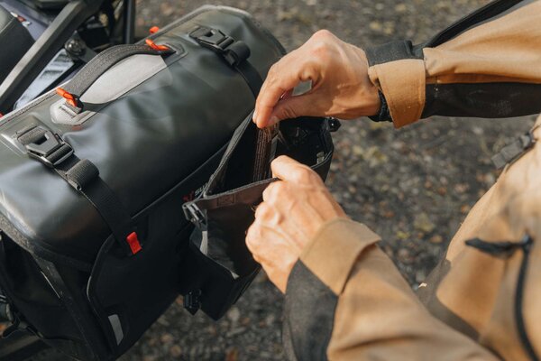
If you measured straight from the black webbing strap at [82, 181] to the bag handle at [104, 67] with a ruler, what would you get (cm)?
Around 13.6 centimeters
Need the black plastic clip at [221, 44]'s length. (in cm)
Around 7.6 centimeters
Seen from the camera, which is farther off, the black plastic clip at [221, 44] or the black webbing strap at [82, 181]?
The black plastic clip
